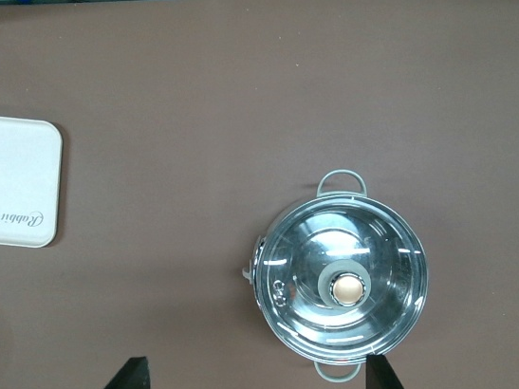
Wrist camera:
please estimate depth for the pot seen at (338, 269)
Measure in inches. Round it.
around 19in
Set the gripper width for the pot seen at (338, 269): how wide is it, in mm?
around 250mm
